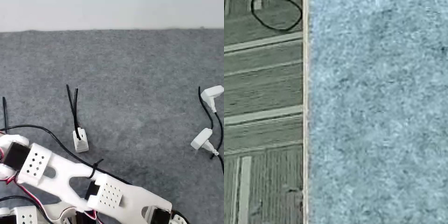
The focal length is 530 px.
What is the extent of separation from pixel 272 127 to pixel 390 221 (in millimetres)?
1098

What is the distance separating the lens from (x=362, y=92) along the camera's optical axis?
0.290 metres

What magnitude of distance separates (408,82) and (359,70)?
3.0cm

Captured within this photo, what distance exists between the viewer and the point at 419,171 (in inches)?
9.92

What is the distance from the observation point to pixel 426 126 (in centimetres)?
26.7

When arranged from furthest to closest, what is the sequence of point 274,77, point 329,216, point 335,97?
point 274,77 > point 335,97 > point 329,216

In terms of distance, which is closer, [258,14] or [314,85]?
[314,85]

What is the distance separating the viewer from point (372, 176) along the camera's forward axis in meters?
0.257

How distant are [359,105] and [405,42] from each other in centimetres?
4.9

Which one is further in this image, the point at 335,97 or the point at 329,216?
the point at 335,97

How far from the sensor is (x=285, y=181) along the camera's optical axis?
121.9 cm

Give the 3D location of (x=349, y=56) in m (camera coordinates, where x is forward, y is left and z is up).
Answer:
(0.308, -0.008, 0.032)

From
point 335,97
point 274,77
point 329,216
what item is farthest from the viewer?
point 274,77

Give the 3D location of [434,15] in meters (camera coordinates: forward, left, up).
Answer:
(0.311, -0.057, 0.055)

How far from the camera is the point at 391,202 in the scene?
9.69 inches

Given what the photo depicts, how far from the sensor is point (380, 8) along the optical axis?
32.6 cm

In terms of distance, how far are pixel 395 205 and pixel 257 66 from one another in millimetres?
1257

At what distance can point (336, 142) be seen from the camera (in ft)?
0.899

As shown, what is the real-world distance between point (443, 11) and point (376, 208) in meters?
0.130

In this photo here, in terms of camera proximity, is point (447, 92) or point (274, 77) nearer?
point (447, 92)

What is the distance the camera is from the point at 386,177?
254mm

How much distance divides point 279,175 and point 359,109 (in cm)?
97.2

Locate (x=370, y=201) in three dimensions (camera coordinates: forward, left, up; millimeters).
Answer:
(249, -17, -43)
